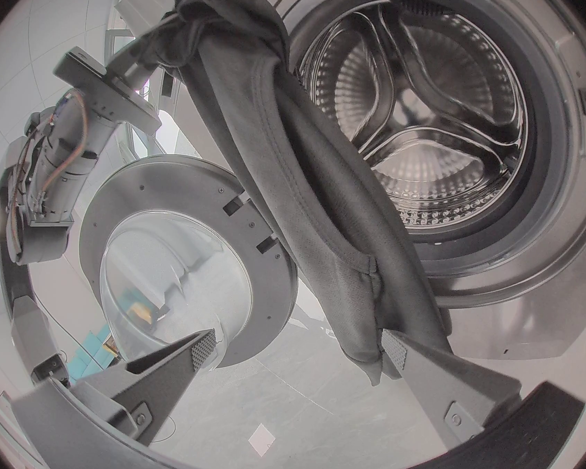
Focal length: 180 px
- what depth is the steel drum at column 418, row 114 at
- 28.7 cm.
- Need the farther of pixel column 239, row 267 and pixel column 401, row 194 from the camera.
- Pixel column 401, row 194.
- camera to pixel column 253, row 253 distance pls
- 28.1 cm.
